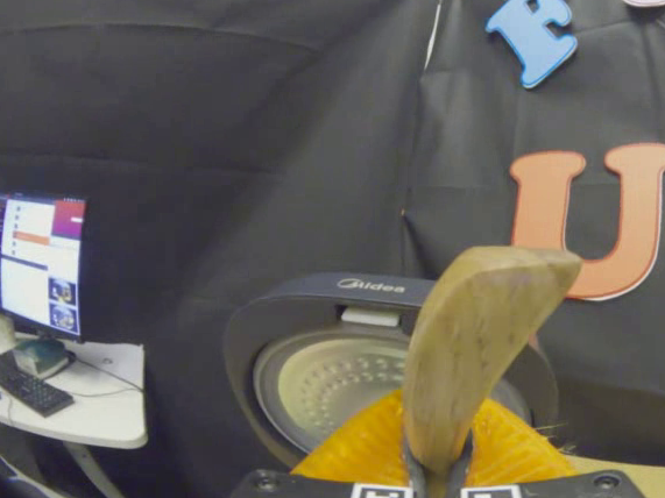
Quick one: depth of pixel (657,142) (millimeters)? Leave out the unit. 450
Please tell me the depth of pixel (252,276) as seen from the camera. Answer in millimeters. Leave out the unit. 976
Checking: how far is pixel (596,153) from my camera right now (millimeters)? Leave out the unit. 563
